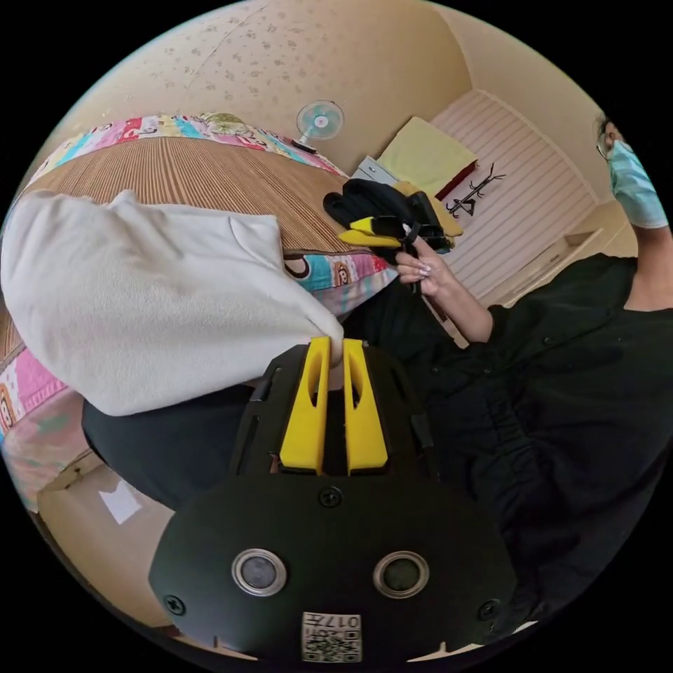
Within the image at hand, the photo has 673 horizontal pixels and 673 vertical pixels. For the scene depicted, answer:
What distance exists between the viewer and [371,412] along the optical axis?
77 mm

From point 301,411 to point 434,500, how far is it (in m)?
0.06

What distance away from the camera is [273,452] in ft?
0.20

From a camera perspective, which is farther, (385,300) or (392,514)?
(385,300)

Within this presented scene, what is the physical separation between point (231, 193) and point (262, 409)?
501 mm

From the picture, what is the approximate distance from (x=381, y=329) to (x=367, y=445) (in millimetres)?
465

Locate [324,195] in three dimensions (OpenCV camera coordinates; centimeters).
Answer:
(-6.5, -62.0, 68.7)

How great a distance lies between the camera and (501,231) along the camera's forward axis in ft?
5.63

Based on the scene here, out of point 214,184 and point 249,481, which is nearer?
point 249,481

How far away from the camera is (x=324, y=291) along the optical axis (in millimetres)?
387

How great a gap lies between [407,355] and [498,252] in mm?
2615

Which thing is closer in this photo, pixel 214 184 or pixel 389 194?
pixel 214 184

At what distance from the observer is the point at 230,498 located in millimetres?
43

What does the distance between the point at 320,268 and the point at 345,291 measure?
0.10m

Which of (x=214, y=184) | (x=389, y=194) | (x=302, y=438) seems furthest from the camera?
(x=389, y=194)

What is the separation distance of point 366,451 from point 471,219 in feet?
9.46

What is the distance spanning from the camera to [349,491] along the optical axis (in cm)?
4.8

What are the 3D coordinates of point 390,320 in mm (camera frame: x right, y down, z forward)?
(132, -63, 503)

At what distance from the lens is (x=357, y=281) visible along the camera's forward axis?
47.6 cm

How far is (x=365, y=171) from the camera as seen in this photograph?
1.85 metres

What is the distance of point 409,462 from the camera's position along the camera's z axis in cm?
6.0

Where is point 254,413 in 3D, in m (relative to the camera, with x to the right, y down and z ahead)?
(-0.035, 0.029, 0.075)

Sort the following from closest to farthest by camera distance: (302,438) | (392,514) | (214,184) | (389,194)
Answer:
1. (392,514)
2. (302,438)
3. (214,184)
4. (389,194)
